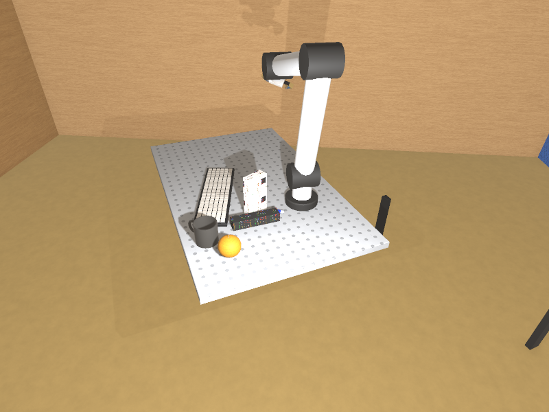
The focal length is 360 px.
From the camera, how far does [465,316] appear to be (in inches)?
86.85

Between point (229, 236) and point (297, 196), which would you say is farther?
point (297, 196)

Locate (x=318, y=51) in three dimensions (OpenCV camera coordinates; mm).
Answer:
(129, -450, 1060)

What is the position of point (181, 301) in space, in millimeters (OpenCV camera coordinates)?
(-578, 595, 2267)

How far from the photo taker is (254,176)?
1360 mm

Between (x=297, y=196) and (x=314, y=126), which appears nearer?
(x=314, y=126)

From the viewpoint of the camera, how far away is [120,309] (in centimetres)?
221.3

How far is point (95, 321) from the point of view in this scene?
214.1 centimetres

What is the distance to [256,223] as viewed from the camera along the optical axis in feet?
4.55

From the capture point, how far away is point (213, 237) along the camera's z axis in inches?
50.19

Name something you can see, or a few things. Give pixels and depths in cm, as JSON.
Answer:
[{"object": "box", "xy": [254, 219], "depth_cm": 137.3}, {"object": "mug", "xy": [206, 235], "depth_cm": 125.5}, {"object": "keyboard", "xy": [216, 195], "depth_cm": 153.5}]

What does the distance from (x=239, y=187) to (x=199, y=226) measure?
357 mm

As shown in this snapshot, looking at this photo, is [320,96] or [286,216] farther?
[286,216]

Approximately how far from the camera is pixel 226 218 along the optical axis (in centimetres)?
140.7

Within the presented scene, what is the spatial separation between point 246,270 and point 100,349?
129.6cm

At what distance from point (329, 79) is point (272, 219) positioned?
549 mm

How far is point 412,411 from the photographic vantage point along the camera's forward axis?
174.2cm

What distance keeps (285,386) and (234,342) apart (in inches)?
14.80
